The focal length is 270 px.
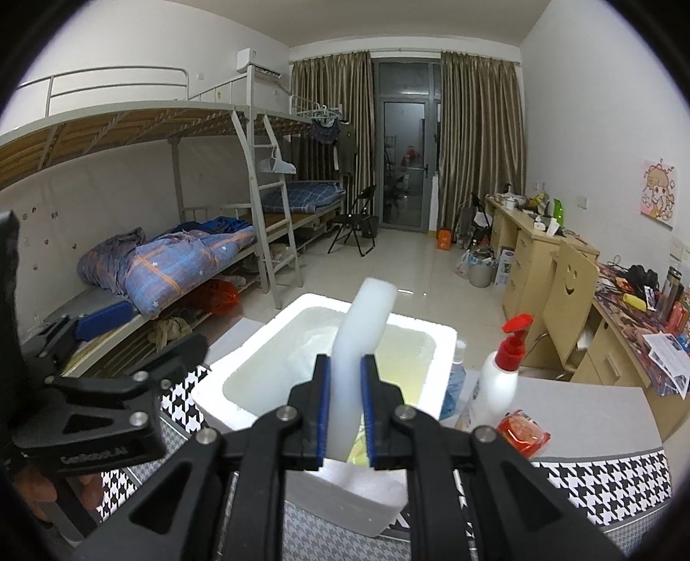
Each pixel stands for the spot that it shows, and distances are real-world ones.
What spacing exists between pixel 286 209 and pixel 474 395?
1977 millimetres

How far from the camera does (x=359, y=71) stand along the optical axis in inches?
105.08

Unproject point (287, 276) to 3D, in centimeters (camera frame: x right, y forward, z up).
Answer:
(-53.8, 242.3, 16.4)

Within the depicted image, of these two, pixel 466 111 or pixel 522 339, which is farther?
pixel 466 111

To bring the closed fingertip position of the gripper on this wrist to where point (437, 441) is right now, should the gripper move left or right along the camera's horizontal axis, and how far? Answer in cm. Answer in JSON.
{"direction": "right", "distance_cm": 2.5}

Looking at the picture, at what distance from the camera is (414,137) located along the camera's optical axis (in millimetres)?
3117

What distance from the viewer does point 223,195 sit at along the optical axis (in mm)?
2587

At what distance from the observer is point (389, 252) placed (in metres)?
2.998

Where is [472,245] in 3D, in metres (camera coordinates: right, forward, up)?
(1.349, 2.539, 0.515)

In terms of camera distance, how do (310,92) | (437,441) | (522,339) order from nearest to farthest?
(437,441) < (522,339) < (310,92)

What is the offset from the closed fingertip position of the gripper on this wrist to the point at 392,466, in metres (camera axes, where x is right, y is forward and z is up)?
(0.013, -0.062, -0.016)

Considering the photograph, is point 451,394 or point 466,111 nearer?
point 451,394

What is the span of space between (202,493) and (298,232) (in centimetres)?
316.6

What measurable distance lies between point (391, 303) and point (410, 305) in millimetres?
1912

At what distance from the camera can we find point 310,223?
310.4 centimetres

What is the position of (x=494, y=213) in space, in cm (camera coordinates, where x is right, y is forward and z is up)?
(158.9, 239.7, 85.6)

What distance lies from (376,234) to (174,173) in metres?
2.675

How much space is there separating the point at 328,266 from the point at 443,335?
2.443m

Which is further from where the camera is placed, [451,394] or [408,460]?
[451,394]

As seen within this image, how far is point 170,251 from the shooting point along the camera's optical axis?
1111mm

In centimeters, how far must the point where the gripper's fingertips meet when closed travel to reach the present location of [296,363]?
15.8

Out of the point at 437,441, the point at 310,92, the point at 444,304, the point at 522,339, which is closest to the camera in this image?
the point at 437,441

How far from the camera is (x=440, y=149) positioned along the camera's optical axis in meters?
2.962

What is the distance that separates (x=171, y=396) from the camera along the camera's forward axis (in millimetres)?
337

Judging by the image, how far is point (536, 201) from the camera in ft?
6.568

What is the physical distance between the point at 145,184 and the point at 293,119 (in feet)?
4.814

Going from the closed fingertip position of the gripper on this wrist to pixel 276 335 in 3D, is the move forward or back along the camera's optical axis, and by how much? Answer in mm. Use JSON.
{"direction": "forward", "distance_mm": 111}
